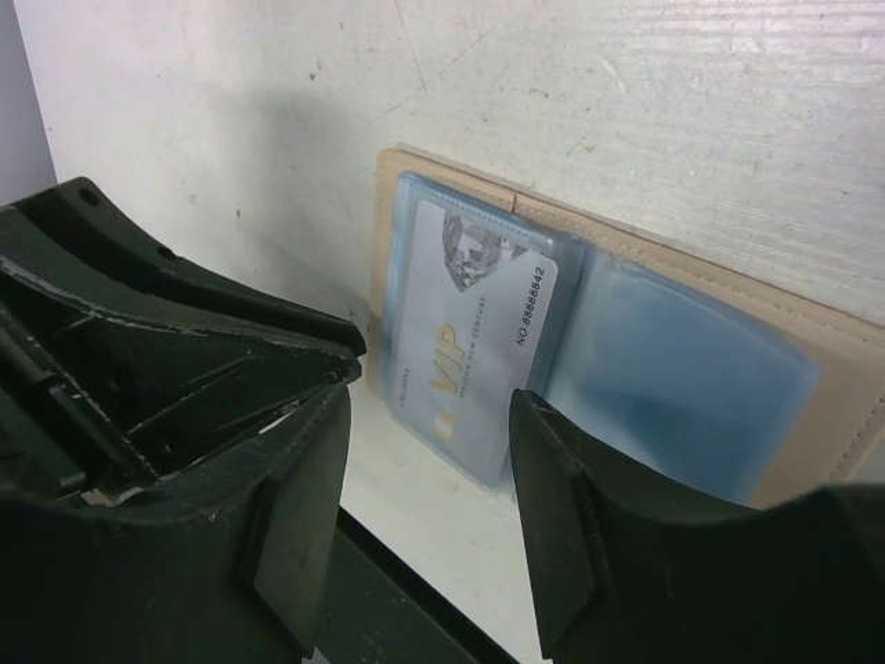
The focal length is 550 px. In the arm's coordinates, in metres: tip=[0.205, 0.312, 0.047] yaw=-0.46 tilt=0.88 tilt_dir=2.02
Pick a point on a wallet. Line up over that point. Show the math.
Wallet: pixel (837, 428)
Where the gripper would land: (500, 363)
Offset right in the image ≈ 0.085 m
Offset up in the image ≈ 0.008 m (measured in the arm's xy plane; from this camera angle, the point appears below the landing spot)
Image right, in the arm's axes = (cos(yaw), sin(yaw)) = (cos(-0.46), sin(-0.46)) = (0.896, -0.444)
Image up, in the arm's axes = (-sin(yaw), cos(yaw)) = (0.444, 0.896)
Move = offset right · image right + offset up · image up = 0.085 · (0.896, -0.444) + 0.008 · (0.444, 0.896) = (0.080, -0.031) m
Goal = tip + move = (0.205, 0.312) + (0.080, -0.031) = (0.285, 0.281) m
Length of the move = √(0.080² + (-0.031)²) = 0.086 m
Lined up already (within 0.02 m)? 0.086 ≥ 0.02, so no
